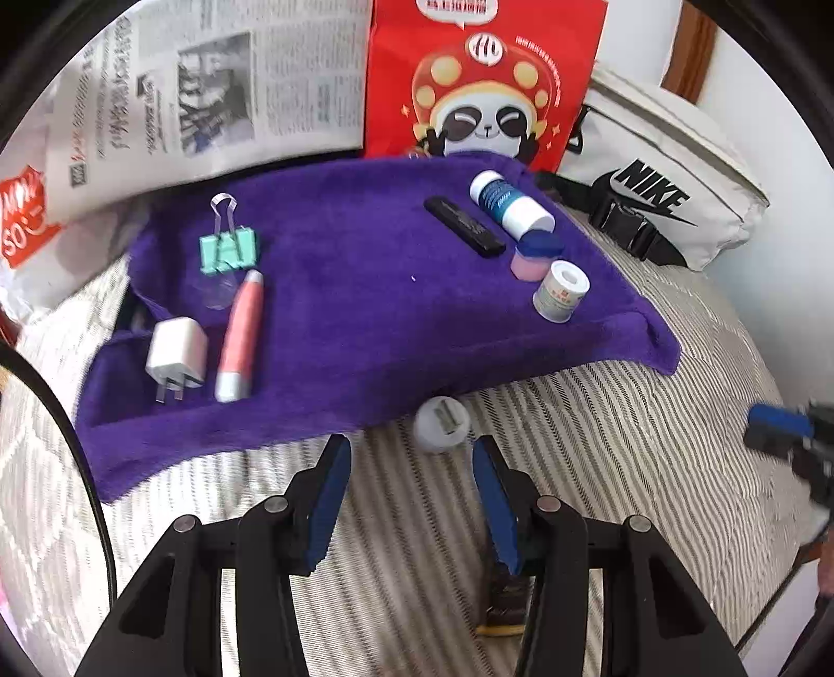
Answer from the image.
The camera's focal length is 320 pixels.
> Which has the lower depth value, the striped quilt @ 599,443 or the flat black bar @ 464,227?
the striped quilt
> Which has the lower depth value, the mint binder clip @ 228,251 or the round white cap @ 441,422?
the round white cap
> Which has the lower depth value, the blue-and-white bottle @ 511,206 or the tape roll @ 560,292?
the tape roll
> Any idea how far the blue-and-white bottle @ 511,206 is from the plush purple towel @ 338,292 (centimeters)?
about 14.9 centimeters
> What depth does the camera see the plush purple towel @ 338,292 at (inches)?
about 7.5 inches
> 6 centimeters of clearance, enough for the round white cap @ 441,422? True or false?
true
